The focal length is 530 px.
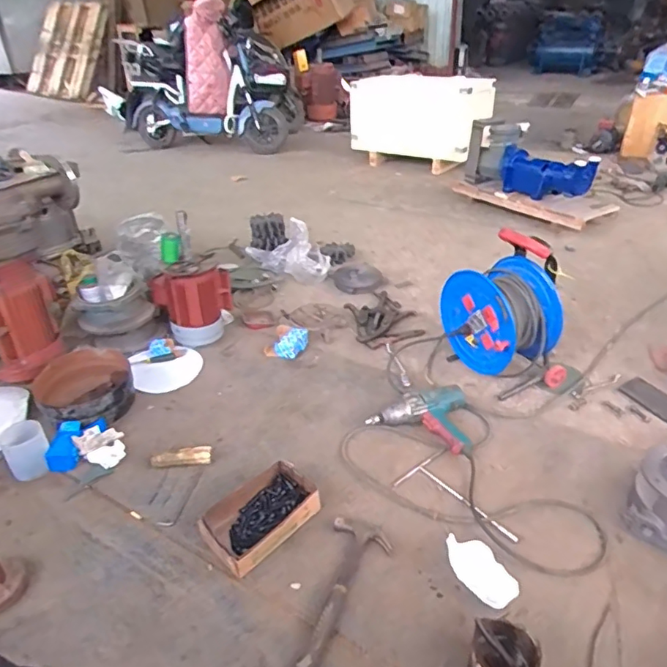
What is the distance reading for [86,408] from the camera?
1.316m

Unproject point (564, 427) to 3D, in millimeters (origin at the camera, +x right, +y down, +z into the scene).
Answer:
(603, 245, 1372)

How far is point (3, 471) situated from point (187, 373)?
55.6cm

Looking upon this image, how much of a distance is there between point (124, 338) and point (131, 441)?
17.02 inches

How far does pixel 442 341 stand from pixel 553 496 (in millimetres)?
613

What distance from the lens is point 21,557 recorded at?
1.091 meters

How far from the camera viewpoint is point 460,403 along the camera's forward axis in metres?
1.407

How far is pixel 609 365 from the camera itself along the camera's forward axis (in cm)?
158.9

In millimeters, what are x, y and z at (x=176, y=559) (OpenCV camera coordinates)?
(-322, 461, 1077)

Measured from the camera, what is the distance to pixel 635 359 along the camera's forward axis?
63.47 inches

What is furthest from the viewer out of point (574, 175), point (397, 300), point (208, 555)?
point (574, 175)

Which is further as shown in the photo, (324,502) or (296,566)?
(324,502)

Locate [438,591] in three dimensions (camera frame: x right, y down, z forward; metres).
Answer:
(0.200, 0.494, 1.006)

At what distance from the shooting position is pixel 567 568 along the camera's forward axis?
40.84 inches

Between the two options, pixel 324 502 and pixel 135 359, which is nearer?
pixel 324 502

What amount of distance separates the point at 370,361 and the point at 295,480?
0.563 meters

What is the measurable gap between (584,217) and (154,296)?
76.15 inches

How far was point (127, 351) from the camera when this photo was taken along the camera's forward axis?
170.3 cm

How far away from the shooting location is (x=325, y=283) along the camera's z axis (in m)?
2.034

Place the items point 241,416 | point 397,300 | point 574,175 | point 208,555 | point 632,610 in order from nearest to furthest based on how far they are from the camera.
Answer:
point 632,610 < point 208,555 < point 241,416 < point 397,300 < point 574,175

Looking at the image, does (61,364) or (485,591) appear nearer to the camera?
(485,591)

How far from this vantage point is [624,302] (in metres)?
1.886

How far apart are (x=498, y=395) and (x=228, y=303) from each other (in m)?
0.945
